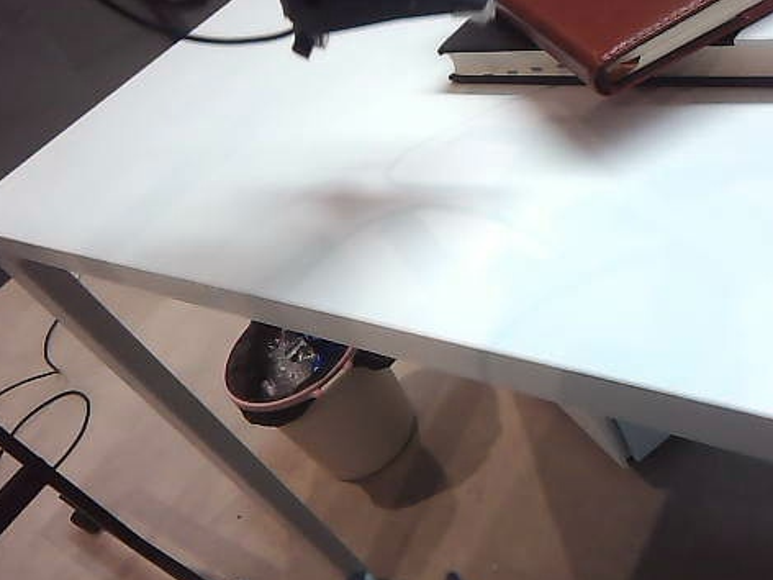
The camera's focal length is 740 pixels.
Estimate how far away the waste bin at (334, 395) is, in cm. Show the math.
Physical size: about 32.7 cm
Opposite edges: (240, 339), (405, 443)
Size in the image = sqrt((405 - 240)^2 + (443 - 339)^2) = 195 px
Distance = focal length * physical size / size in the image = 740 * 32.7 / 195 = 124.1 cm
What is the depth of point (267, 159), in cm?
49.7
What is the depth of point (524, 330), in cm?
28.4
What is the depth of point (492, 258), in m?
0.325
